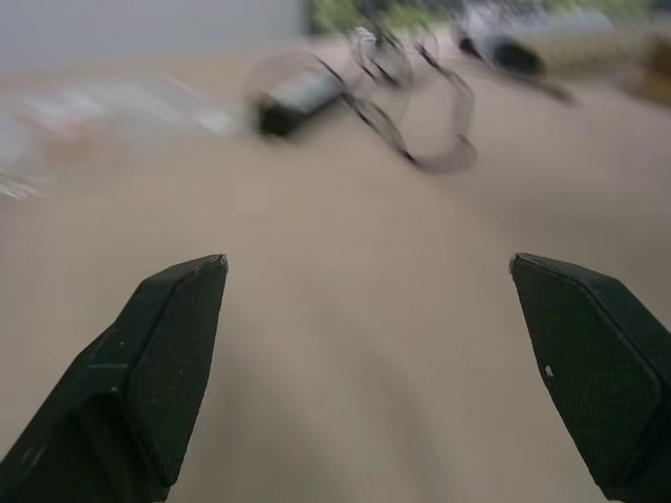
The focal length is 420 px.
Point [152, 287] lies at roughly 7.4 centimeters from the camera.
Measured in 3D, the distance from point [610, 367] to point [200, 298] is 7.4 centimeters.
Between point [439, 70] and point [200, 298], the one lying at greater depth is point [439, 70].
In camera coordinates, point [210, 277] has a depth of 9.0 centimeters.
